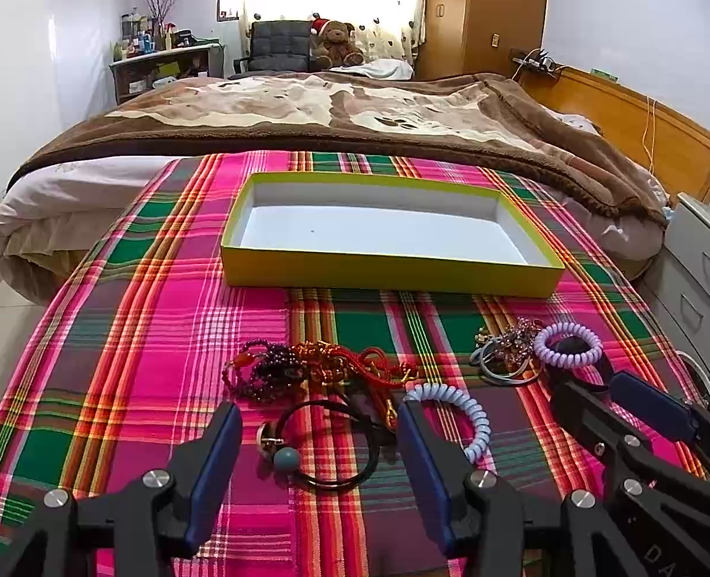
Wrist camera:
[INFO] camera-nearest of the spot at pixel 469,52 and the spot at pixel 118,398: spot at pixel 118,398
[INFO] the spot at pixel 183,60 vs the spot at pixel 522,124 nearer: spot at pixel 522,124
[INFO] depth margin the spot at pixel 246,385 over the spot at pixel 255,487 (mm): 40
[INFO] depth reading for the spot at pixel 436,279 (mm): 262
